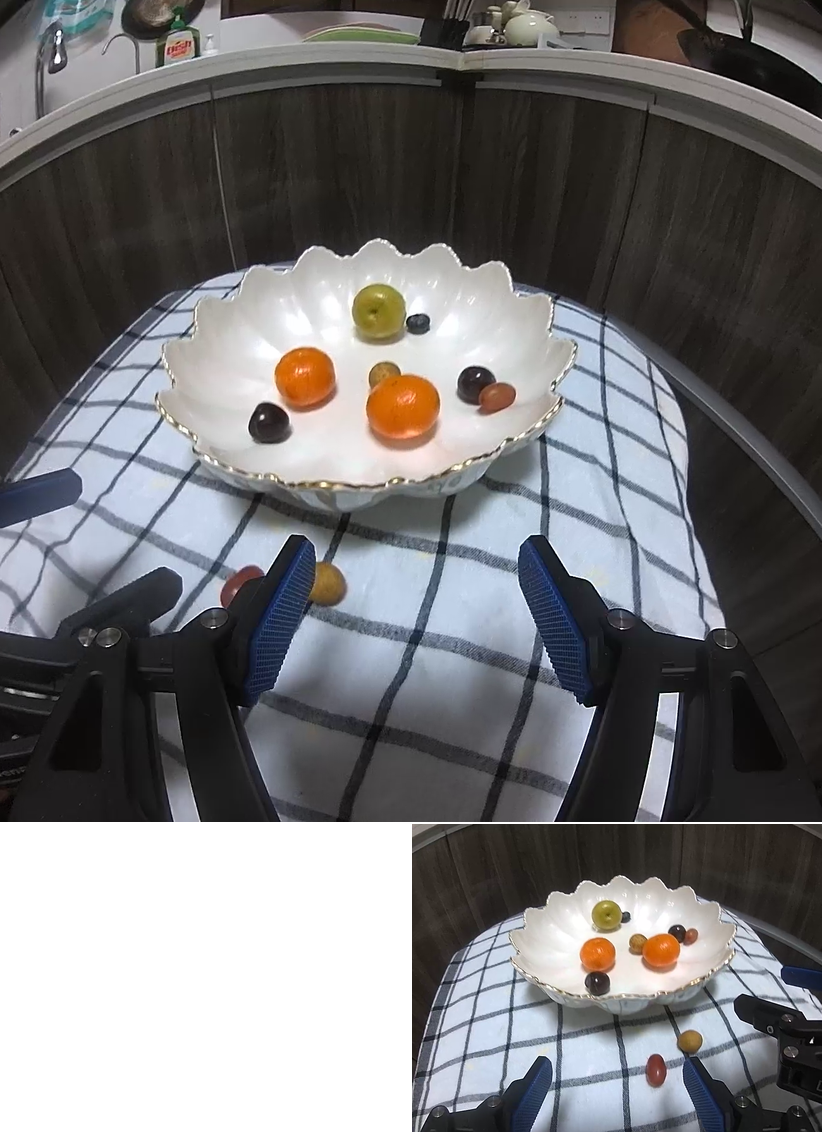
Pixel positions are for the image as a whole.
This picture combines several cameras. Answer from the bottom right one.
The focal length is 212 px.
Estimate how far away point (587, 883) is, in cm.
32.8
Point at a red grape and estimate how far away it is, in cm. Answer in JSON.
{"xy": [657, 1069], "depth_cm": 17.2}
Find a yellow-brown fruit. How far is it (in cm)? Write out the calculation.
Pixel: (690, 1041)
Endpoints: (682, 1050), (698, 1031)
Size in the image = √((698 − 682)² + (1050 − 1031)²) = 25 px
Actual size ≈ 2.3 cm
Distance = focal length × actual size ÷ size in the image = 212 × 2.3 ÷ 25 = 19.5 cm
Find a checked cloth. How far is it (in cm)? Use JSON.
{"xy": [489, 1031], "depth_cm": 21.9}
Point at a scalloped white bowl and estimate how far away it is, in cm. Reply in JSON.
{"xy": [557, 945], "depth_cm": 30.0}
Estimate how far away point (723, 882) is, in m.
0.455
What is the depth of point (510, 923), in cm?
39.1
